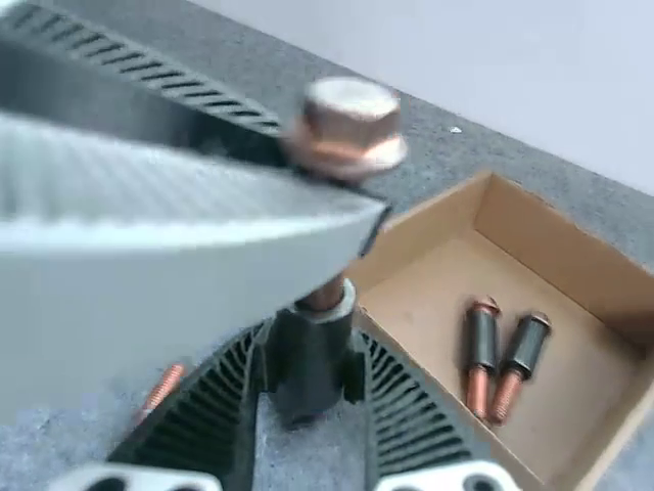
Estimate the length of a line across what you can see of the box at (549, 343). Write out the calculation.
True size ≈ 15.3 cm
Edges: (416, 208), (634, 430)
Apparent size = √((634 − 416)² + (430 − 208)²) = 311 px
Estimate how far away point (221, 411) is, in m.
0.090
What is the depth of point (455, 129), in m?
0.456
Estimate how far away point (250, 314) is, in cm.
6.6
